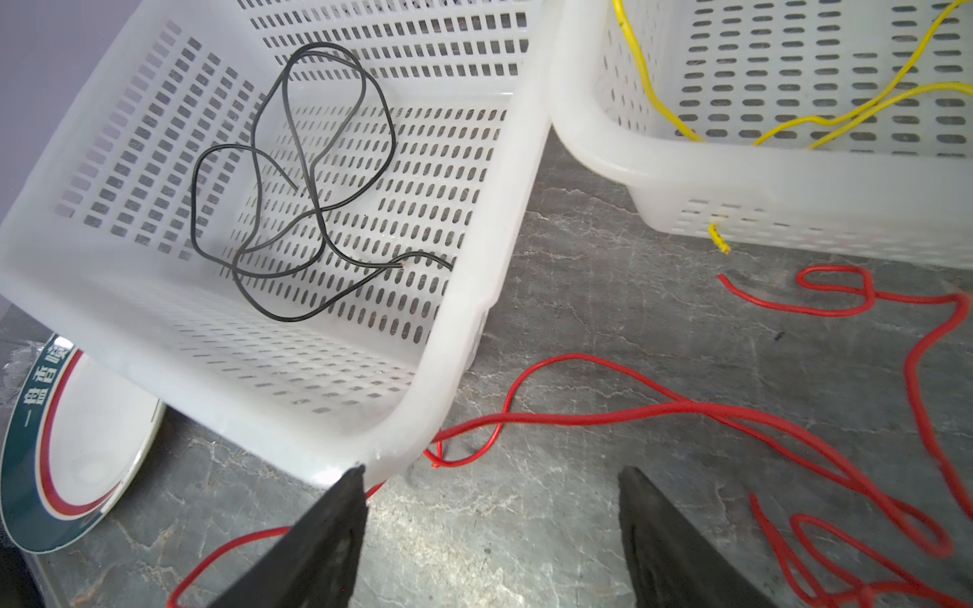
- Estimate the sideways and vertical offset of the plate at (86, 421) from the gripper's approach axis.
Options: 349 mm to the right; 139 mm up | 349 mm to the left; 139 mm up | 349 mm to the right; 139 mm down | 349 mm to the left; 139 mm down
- 349 mm to the left; 139 mm down
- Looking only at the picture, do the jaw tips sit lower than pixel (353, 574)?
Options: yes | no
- no
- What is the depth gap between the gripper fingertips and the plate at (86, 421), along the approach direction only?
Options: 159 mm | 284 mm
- 159 mm
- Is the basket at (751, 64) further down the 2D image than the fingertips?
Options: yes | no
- no
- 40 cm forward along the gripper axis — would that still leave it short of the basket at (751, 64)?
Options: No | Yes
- No
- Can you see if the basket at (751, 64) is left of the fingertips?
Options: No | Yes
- No
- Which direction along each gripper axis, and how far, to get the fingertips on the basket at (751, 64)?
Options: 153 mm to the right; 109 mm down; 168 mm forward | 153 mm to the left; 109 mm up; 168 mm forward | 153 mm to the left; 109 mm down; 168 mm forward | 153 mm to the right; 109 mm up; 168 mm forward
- 153 mm to the right; 109 mm up; 168 mm forward
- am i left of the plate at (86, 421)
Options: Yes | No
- No
